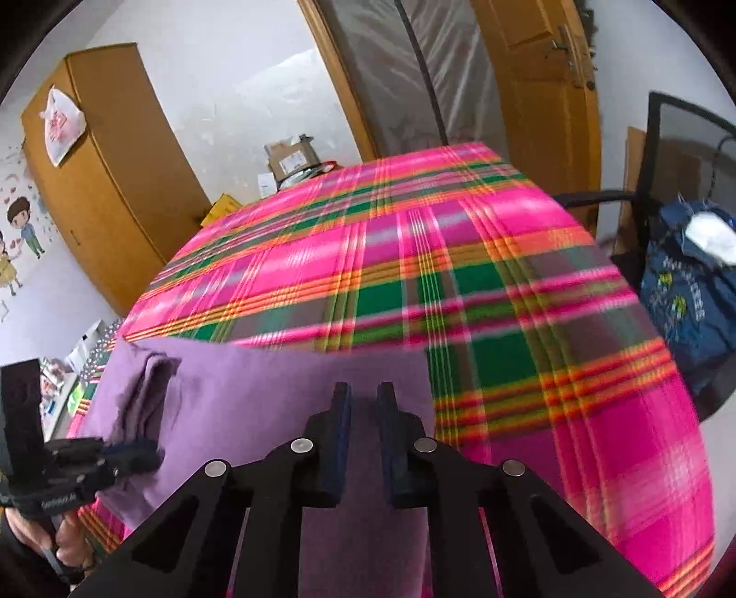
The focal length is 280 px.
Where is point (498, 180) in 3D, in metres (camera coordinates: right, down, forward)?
(0.175, -0.181, 0.317)

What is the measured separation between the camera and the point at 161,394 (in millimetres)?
201

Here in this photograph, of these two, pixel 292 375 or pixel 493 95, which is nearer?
pixel 292 375

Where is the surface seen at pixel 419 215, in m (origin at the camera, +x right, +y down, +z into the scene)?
(0.059, -0.113, 0.303)

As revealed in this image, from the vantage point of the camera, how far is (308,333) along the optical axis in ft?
0.730

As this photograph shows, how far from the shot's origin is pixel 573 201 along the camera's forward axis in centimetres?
46.5

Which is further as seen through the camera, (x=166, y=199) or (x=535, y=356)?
(x=166, y=199)

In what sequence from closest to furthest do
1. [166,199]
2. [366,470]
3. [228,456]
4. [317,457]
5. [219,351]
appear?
[317,457]
[366,470]
[228,456]
[219,351]
[166,199]

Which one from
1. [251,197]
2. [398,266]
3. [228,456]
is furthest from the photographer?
[251,197]

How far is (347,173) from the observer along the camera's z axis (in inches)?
21.21

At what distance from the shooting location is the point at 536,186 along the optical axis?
0.923 feet

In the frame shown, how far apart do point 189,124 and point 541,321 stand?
1802 mm

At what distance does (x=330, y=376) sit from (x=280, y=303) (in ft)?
0.473

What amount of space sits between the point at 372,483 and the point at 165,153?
1.753 meters

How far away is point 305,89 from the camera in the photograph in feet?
3.291

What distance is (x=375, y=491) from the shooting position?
0.329 ft

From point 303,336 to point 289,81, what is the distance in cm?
139.7

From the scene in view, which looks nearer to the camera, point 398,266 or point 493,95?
point 398,266

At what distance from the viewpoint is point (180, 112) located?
3.321ft

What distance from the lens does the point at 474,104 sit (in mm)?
1187

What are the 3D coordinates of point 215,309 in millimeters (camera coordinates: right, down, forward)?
(-184, -9, 308)

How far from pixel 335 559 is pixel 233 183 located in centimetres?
171.8

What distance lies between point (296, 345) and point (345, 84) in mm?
1341
